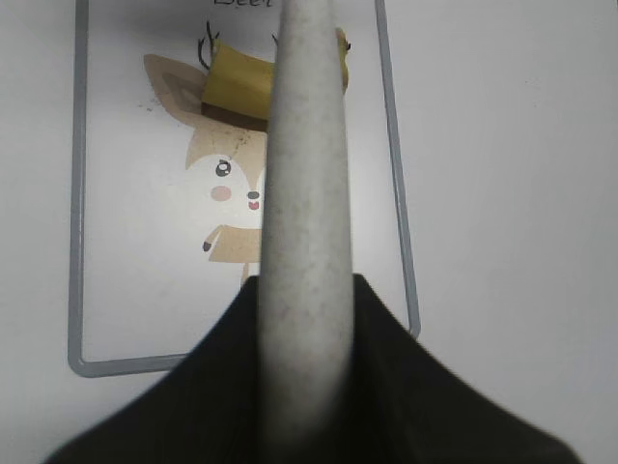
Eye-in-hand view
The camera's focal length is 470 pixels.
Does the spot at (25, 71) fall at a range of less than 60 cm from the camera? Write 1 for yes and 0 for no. 1
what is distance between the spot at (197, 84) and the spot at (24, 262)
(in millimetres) ~158 mm
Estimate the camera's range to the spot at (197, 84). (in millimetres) ~328 mm
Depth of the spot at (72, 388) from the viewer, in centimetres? ~28.8 cm
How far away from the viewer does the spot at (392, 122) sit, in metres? ~0.349 m
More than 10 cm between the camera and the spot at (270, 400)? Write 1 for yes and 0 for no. 0
